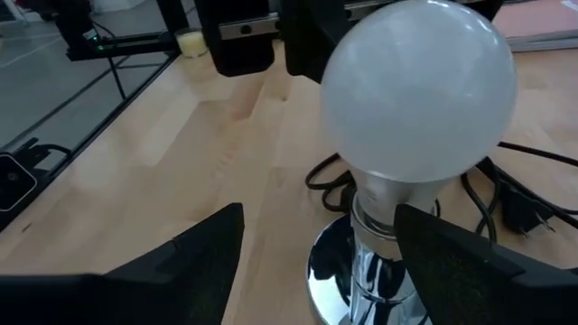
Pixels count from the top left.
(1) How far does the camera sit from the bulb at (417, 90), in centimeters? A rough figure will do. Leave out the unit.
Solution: 8
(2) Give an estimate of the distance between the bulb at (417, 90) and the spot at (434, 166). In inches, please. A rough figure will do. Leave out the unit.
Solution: 1
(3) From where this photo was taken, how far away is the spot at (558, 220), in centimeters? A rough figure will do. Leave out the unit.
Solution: 20
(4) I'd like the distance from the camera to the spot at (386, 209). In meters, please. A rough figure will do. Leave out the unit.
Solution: 0.11
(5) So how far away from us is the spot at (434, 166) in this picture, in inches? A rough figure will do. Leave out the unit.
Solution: 3
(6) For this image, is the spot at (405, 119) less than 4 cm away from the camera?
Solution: no
